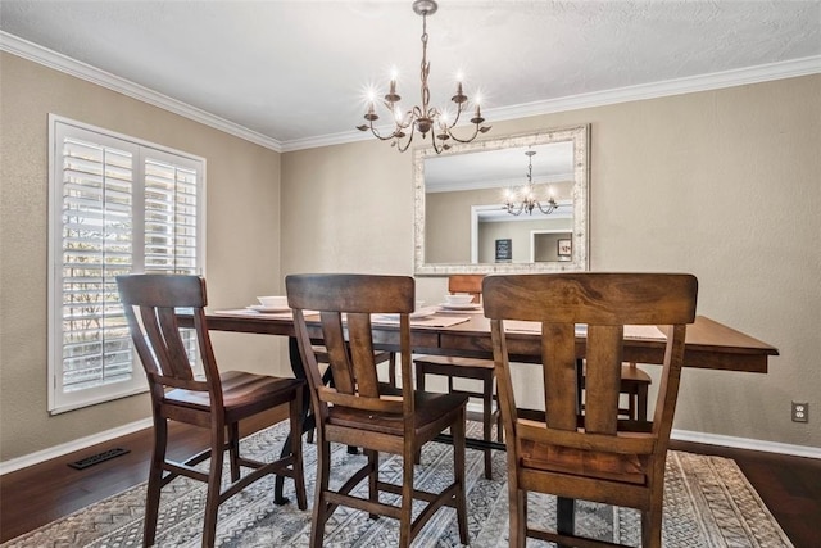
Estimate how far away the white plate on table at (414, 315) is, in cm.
209.0
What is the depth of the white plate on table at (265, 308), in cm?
236.3
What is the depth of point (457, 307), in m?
2.363
